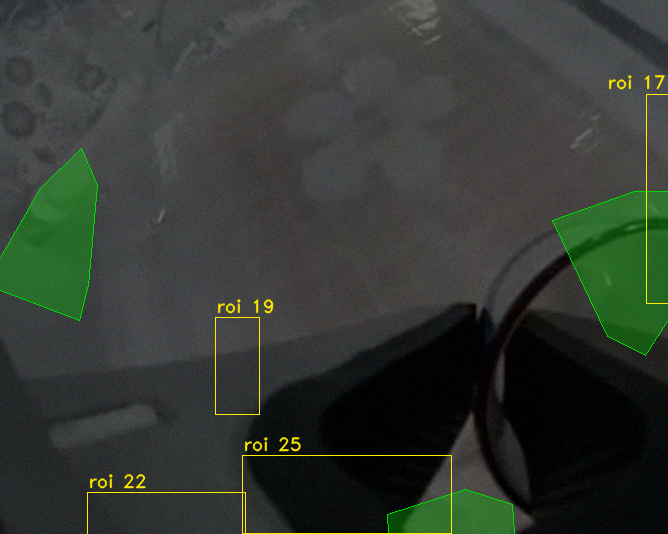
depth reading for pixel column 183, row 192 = 41 centimetres.
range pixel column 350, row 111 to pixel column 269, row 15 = 24 centimetres.
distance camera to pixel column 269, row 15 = 46 centimetres.
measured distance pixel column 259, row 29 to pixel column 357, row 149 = 27 centimetres.
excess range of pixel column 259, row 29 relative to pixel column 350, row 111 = 9 centimetres.
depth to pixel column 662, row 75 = 23 centimetres.
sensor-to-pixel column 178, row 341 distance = 36 centimetres.
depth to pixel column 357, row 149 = 35 centimetres.
